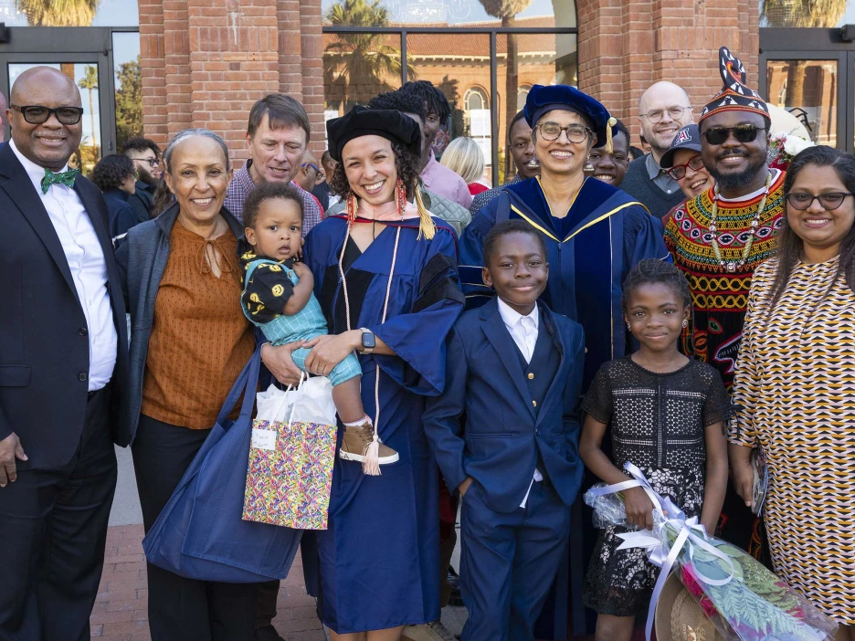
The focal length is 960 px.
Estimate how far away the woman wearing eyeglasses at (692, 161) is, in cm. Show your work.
Opposite edges: (676, 132), (694, 198)
Actual size: about 32.6 cm
Size in the image = sqrt((694 - 676)^2 + (198 - 132)^2) = 68 px
Distance = focal length * actual size / size in the image = 960 * 32.6 / 68 = 460.2 cm
